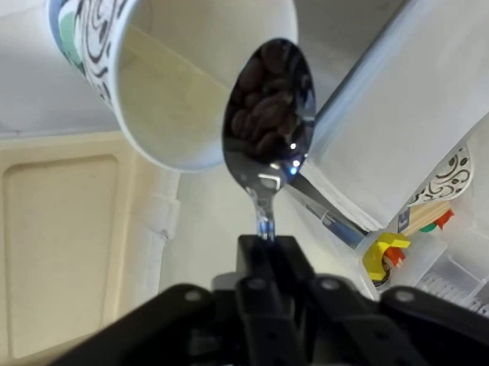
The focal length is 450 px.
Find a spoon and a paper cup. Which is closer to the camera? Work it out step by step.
Spoon: pixel (270, 111), depth ≈ 15.8 cm
Paper cup: pixel (158, 49), depth ≈ 21.9 cm
Comparison: 15.8 < 21.9
Closer to the camera: spoon
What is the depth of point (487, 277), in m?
0.585
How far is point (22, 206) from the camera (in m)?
0.287
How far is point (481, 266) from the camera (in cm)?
58.4
